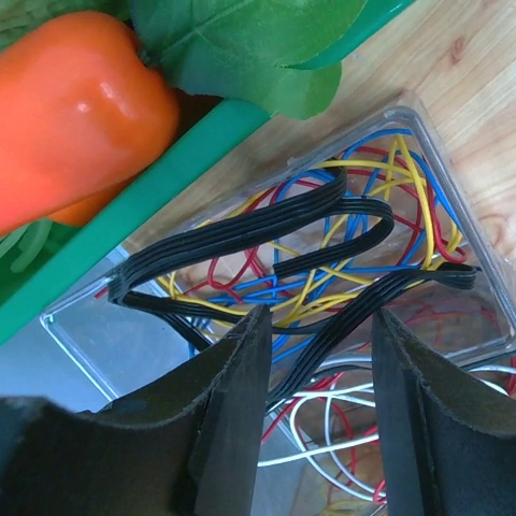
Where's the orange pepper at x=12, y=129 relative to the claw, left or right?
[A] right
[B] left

[B]

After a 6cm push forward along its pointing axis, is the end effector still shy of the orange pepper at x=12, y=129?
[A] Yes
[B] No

[B]

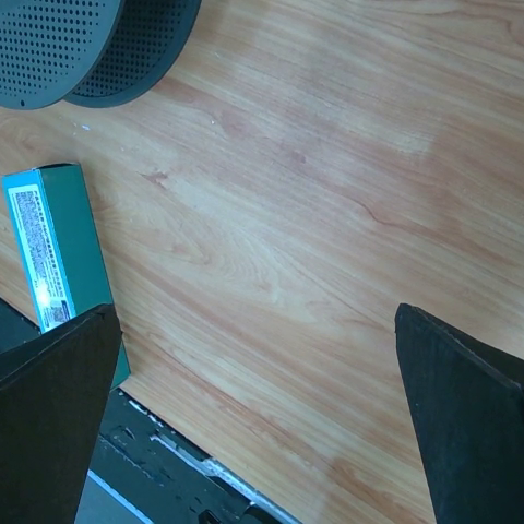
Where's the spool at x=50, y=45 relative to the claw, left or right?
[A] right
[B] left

[B]

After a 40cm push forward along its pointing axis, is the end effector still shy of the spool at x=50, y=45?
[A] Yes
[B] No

[B]

